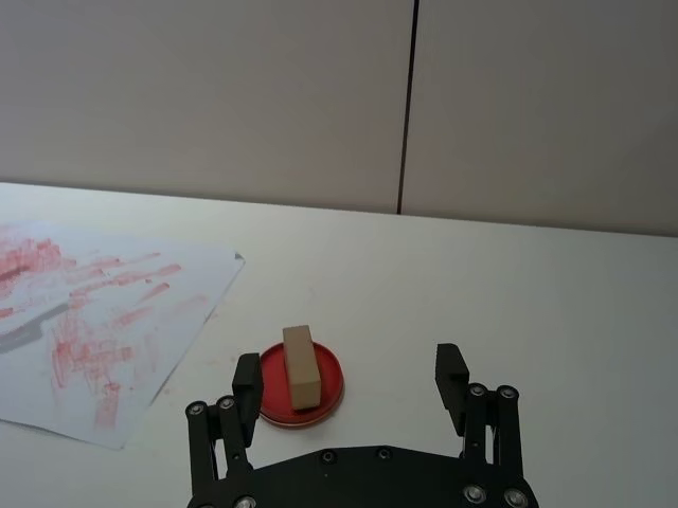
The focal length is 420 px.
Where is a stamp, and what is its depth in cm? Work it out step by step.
Pixel: (301, 364)
Edge pixels: (296, 326), (308, 407)
Size in pixels = sqrt((308 - 296)^2 + (407 - 326)^2) = 82 px
Real size ≈ 5.3 cm
Depth = focal length * real size / size in pixels = 420 * 5.3 / 82 = 27.1 cm
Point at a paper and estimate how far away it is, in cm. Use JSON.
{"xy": [105, 318], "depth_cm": 34.9}
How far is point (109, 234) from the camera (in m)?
0.449
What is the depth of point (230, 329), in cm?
34.3
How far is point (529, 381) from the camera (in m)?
0.302
